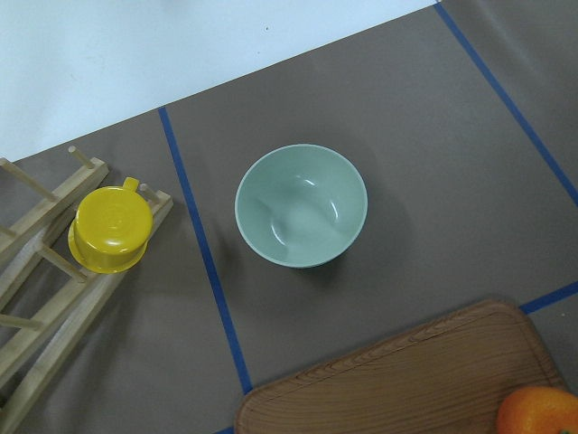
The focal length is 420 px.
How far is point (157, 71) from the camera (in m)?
0.580
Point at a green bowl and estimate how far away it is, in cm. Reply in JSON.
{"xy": [302, 198], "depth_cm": 47.7}
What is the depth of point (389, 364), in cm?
40.1
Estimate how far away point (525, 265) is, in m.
0.437
